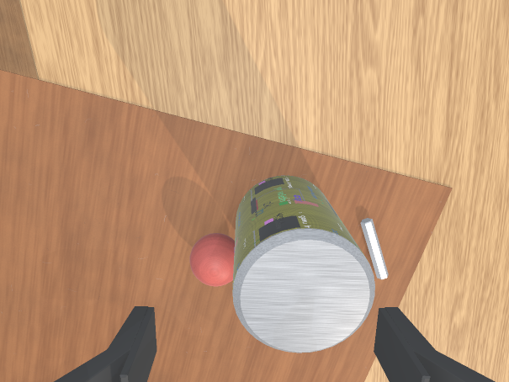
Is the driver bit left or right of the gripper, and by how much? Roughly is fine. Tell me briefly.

Around 0.10 metres to the right.

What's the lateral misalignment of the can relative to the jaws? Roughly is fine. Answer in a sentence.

My estimate is 0.02 metres to the right.

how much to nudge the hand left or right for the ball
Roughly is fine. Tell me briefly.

Estimate: 0.03 metres to the left.

